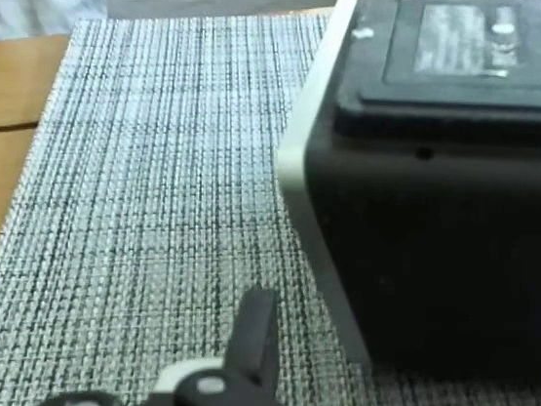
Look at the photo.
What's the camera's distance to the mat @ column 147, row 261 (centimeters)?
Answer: Approximately 20.1 cm.
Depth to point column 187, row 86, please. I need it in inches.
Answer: Approximately 10.9 in.
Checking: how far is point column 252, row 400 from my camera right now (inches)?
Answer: Approximately 4.4 in.
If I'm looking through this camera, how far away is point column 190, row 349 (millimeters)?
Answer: Approximately 176 mm.
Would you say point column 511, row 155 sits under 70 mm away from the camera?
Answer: No.
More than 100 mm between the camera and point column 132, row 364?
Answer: Yes.
